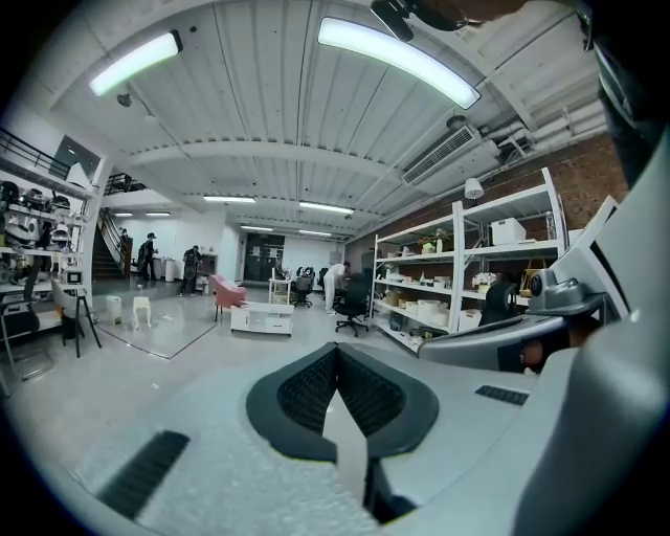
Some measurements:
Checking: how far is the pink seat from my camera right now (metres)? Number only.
2.56
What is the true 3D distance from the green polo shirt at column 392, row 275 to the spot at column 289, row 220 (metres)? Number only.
no green polo shirt in this image
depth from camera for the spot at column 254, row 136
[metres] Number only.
1.75
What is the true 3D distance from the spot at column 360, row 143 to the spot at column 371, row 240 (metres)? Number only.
3.58
